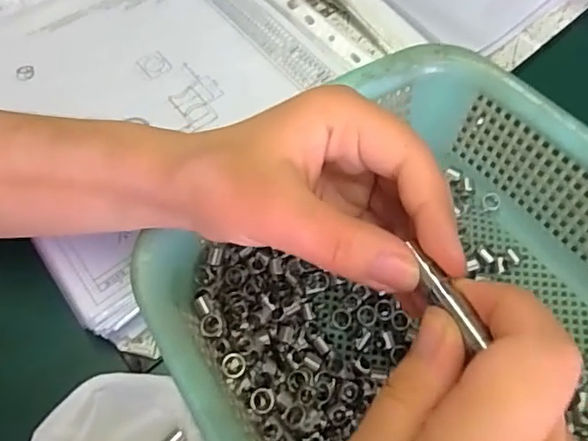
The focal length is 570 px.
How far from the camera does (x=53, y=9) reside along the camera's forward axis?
0.404m

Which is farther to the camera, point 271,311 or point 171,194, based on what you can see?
point 271,311

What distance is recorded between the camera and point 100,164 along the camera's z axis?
0.237 meters

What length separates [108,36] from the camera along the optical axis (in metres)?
0.394

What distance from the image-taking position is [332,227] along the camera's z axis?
0.190 metres

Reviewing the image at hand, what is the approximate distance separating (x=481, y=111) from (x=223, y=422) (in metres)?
0.209

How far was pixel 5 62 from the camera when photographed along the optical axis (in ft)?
1.241

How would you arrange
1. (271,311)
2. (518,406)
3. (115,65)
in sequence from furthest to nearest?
(115,65), (271,311), (518,406)

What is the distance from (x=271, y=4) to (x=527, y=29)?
0.196 metres

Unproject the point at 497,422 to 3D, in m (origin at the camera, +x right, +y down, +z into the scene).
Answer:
(0.051, 0.049, 0.151)

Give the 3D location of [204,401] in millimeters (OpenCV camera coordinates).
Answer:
(-34, 68, 235)

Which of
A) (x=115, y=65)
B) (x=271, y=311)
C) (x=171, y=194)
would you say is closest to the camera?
(x=171, y=194)

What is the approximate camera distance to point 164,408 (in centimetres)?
29.7

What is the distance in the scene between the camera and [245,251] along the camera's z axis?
30.9 centimetres

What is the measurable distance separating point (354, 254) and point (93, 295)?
176 millimetres

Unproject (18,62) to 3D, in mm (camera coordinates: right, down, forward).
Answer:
(-187, -109, 379)

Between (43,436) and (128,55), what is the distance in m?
0.235

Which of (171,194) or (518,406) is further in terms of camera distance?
(171,194)

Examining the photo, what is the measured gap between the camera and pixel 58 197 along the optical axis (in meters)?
0.260

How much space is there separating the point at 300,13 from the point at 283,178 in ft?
0.794

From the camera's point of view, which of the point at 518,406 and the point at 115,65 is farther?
the point at 115,65

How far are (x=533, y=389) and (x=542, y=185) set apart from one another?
19.0 cm

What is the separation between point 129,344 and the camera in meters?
0.316
